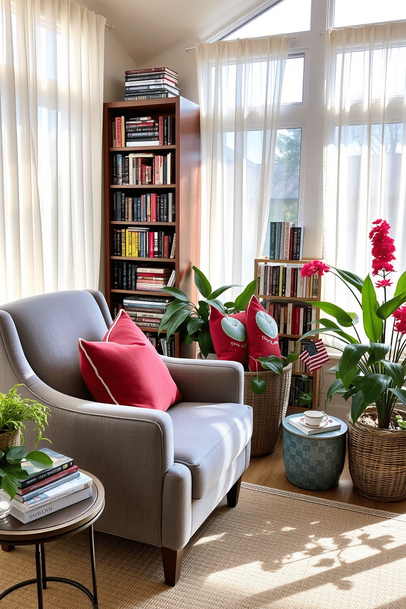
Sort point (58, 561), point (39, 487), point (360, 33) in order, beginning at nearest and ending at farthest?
point (39, 487) → point (58, 561) → point (360, 33)

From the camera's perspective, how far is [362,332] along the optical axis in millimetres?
3334

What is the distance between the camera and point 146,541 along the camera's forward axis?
180cm

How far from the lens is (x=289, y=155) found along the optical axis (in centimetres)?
346

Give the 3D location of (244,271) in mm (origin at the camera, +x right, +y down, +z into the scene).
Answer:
(272, -215, 3555)

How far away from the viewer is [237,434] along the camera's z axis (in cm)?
213

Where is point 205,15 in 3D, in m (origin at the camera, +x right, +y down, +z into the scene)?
(0.01, -1.83, 3.40)

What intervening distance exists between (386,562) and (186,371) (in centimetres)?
108

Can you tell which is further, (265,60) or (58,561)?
(265,60)

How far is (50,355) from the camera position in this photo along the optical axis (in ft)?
6.64

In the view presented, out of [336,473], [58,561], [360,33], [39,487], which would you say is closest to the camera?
[39,487]

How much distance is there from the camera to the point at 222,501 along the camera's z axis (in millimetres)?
2430

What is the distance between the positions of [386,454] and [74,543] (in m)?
1.40

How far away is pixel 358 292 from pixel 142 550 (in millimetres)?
2027

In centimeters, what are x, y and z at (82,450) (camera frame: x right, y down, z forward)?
(-41, 50, 183)

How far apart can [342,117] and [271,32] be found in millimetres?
770

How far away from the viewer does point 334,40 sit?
10.3ft

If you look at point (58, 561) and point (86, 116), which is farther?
point (86, 116)

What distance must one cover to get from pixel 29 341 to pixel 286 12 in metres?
2.67

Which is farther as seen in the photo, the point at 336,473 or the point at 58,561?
the point at 336,473

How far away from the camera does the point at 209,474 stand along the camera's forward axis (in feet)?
6.08

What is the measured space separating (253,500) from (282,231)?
1546 millimetres

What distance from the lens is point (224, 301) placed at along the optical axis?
3607 millimetres
